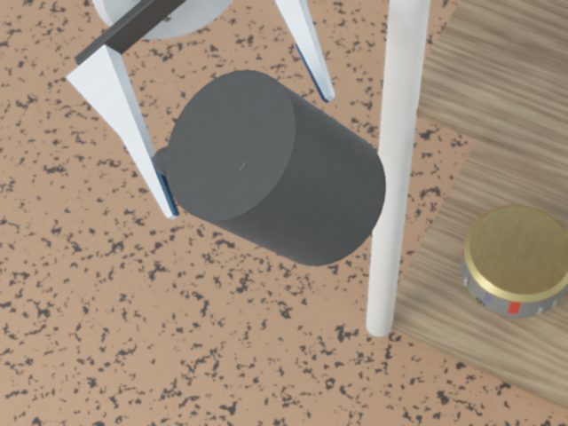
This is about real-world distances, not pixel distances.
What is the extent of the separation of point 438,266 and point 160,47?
0.330m

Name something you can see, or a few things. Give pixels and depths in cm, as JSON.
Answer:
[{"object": "can", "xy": [516, 261], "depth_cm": 86.3}]

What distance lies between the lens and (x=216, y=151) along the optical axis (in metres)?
0.491

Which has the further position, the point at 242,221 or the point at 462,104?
the point at 462,104

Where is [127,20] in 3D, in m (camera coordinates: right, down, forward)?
(-0.081, -0.100, 0.593)

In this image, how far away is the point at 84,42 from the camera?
3.415 ft

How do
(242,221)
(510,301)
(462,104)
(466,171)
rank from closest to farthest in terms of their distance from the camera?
(242,221) < (462,104) < (510,301) < (466,171)

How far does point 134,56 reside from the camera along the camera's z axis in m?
1.030

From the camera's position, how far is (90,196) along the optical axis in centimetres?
95.4

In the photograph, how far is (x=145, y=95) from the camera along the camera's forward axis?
1007mm

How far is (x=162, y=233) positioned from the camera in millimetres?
933

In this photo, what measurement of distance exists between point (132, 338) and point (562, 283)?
1.080 feet

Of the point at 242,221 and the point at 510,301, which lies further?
the point at 510,301

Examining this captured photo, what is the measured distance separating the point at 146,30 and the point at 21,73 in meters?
0.452

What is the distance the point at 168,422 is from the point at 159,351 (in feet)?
0.191

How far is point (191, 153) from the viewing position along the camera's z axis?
499 millimetres

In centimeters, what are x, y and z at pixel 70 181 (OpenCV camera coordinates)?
(-17.9, -2.6, 96.3)

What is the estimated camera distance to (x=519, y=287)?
0.852 metres
